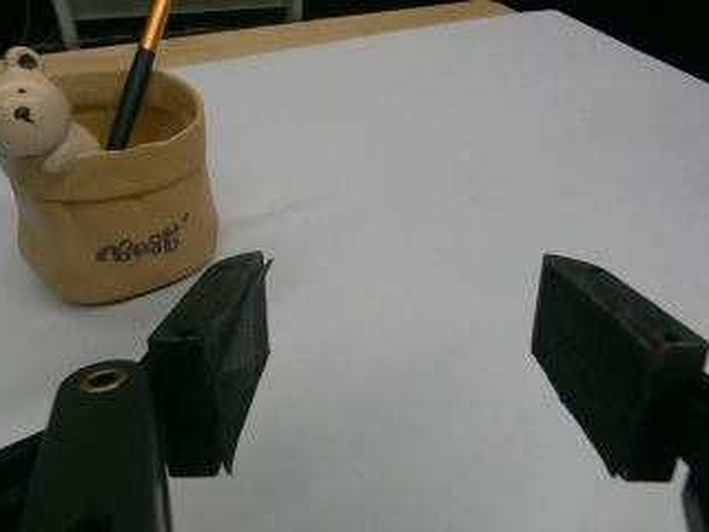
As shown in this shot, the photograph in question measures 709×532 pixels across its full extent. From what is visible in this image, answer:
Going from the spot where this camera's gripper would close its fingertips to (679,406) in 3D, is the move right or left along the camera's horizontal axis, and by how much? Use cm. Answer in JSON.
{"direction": "right", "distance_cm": 3.8}

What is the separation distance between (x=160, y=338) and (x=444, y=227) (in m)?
0.233

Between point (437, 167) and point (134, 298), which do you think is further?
point (437, 167)

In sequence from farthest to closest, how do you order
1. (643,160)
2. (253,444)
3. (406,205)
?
(643,160) → (406,205) → (253,444)

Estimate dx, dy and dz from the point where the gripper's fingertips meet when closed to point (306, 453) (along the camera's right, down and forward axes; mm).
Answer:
(-28, 63, 67)

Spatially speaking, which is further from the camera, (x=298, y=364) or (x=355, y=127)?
(x=355, y=127)

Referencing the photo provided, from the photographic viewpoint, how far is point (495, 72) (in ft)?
1.475

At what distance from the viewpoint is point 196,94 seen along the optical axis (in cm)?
20.3

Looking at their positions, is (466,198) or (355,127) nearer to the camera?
(466,198)

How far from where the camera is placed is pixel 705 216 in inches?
12.98

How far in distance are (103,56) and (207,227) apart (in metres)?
0.295

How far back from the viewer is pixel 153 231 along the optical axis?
199 mm

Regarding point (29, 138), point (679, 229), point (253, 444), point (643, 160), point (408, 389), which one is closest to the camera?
point (29, 138)

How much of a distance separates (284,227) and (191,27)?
206.1cm

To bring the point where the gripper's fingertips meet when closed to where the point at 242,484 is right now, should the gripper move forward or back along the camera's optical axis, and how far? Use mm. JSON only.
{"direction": "forward", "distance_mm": 56}

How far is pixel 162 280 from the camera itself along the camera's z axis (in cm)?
22.0

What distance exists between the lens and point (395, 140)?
0.344 meters

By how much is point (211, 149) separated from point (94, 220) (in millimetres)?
138

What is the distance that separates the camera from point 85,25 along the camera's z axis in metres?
1.781

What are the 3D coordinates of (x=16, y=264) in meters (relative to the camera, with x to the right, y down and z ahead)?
(-0.160, -0.001, 0.226)

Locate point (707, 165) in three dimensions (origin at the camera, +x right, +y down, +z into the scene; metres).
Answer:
(0.282, -0.080, 0.380)

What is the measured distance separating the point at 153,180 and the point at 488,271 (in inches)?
6.84

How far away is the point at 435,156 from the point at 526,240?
0.092 m

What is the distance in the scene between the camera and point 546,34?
1.771 ft

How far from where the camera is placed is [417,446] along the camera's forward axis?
18.8 cm

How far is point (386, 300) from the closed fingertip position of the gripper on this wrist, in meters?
0.127

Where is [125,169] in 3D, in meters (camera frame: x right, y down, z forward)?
(-0.084, -0.035, 0.175)
